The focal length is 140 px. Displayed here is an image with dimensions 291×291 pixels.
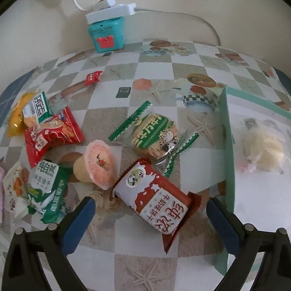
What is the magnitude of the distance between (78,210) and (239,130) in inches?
6.82

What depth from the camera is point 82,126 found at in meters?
0.179

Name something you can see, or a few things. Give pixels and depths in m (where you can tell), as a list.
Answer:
- pale round pastry [263,150]: 0.107 m
- green round cracker pack [156,136]: 0.139 m
- teal-rimmed box [229,157]: 0.128 m
- teal gadget [107,33]
- jelly cup [98,165]: 0.121 m

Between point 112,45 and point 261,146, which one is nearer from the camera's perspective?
point 261,146

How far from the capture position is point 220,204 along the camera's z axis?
0.082 metres

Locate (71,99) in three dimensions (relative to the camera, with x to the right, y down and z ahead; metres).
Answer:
(-0.130, -0.082, 0.208)

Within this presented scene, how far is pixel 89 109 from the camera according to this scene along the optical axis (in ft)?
0.630

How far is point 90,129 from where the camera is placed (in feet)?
0.575

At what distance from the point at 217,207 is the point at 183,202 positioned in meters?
0.031

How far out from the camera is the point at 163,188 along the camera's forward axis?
111 millimetres

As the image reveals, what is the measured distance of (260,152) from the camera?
0.108 m

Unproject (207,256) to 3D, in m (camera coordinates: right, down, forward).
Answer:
(0.066, 0.115, 0.098)

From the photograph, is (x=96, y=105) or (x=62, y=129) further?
(x=96, y=105)

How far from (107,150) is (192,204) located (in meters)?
0.098

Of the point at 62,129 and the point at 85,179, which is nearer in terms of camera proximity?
the point at 85,179

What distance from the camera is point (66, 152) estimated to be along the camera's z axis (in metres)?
0.164

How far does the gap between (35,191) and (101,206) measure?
0.086 meters

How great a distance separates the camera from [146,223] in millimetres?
121
